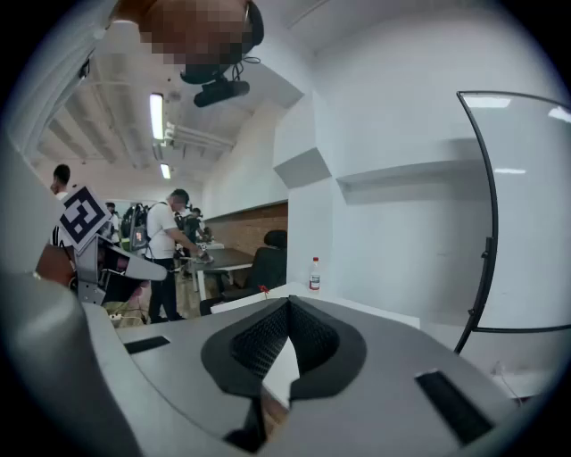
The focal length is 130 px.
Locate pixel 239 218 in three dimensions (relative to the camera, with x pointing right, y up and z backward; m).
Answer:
(-0.802, 0.154, -2.139)

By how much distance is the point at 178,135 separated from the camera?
1647mm

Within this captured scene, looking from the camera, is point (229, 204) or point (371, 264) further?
point (229, 204)

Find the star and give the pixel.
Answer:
[263, 288]

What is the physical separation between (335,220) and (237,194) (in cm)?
159.0

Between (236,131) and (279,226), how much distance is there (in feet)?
7.11

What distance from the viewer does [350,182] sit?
80.3 cm

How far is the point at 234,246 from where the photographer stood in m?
2.29

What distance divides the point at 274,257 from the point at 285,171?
2.473ft

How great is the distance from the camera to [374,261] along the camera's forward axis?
0.71m

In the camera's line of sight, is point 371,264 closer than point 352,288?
Yes

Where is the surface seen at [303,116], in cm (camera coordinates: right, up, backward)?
(10.0, 71.1, -71.3)

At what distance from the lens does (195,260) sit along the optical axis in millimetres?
1323

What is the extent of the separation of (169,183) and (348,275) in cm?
539.4

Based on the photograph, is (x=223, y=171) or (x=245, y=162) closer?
(x=245, y=162)

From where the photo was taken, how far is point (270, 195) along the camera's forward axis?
1.29 meters

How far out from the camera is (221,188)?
251.8cm

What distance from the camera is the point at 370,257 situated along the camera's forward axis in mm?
725
